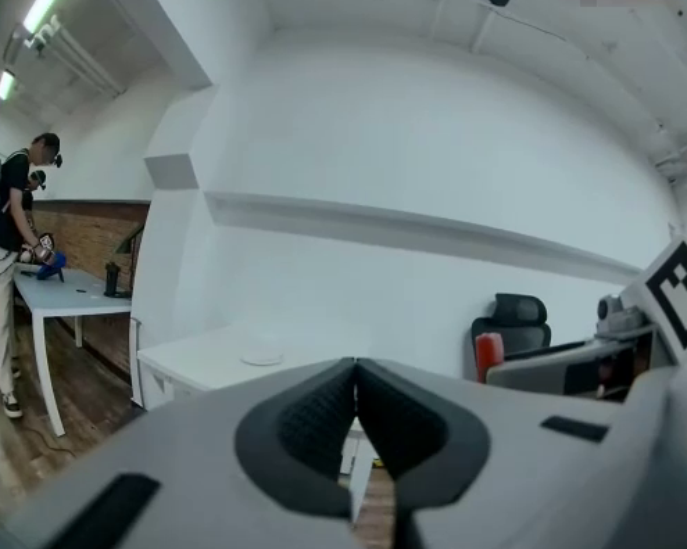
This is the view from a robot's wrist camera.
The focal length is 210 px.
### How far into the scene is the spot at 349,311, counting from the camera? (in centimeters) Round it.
The camera is 107cm from the spot at 349,311.

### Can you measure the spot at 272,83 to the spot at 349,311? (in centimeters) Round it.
Looks like 150cm.

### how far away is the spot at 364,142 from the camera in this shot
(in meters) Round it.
The camera is 0.95m from the spot at 364,142.

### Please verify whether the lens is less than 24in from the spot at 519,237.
No.

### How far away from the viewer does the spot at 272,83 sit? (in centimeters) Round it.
Looks like 101cm.

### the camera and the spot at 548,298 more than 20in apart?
Yes.

